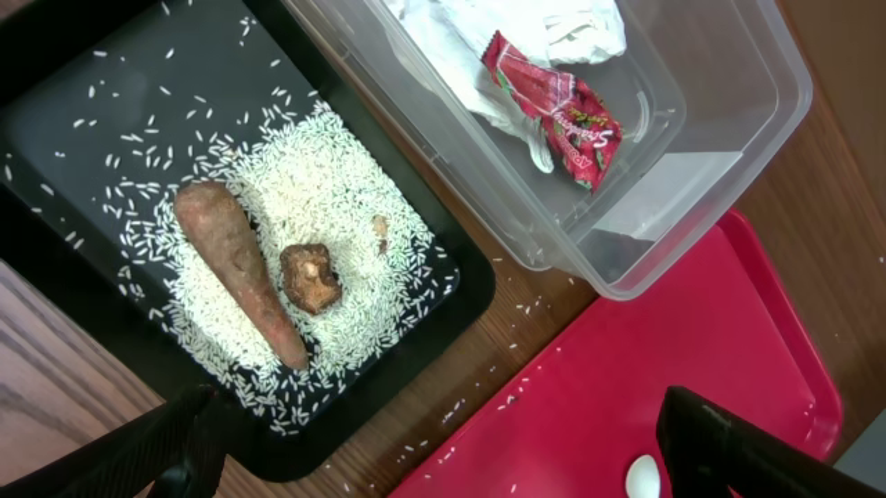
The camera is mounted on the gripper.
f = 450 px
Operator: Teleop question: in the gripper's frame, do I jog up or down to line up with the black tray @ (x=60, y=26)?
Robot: up
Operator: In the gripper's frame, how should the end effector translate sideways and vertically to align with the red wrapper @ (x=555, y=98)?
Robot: right by 7.5 cm; up by 3.2 cm
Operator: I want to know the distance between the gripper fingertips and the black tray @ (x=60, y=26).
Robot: 27.0 cm
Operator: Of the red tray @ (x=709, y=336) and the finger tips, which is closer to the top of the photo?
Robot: the red tray @ (x=709, y=336)
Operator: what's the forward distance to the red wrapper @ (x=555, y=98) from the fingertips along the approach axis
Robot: 24.1 cm
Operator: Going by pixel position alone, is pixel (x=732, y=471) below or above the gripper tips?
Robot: below
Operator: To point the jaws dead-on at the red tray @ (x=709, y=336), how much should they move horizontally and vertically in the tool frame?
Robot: right by 23.4 cm; down by 16.9 cm
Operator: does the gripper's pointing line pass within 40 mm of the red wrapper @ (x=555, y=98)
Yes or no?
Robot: no
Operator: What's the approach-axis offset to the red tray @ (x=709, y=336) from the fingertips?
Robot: 24.9 cm
